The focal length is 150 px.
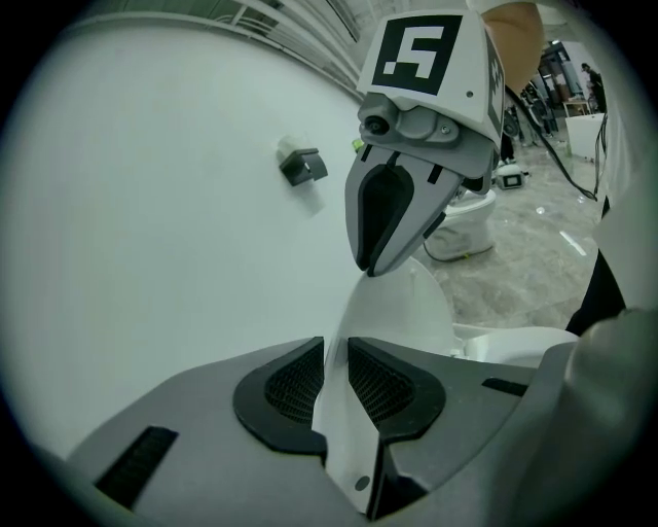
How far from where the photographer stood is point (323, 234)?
2.162 feet

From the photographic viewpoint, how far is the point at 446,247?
1.103 m

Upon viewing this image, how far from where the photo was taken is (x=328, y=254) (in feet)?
2.147

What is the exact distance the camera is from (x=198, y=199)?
1.009 ft

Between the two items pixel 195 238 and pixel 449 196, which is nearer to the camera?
pixel 449 196

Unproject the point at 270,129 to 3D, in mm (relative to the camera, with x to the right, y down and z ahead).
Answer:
(-276, -585, 540)

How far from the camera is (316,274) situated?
1.880 ft

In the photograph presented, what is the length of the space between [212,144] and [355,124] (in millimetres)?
2149

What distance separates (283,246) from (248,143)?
41.0 centimetres

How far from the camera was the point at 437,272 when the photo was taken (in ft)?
3.548

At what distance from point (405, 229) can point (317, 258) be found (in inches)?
19.90

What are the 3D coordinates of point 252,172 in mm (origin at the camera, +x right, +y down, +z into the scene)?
(-271, -297, 446)

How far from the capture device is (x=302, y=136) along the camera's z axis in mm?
541

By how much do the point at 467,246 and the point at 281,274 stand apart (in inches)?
51.78

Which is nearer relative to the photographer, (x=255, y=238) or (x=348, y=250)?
(x=255, y=238)

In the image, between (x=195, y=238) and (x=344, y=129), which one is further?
(x=344, y=129)

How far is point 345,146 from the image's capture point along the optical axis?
1167 millimetres

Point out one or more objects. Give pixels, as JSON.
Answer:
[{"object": "white wall", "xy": [155, 207]}]
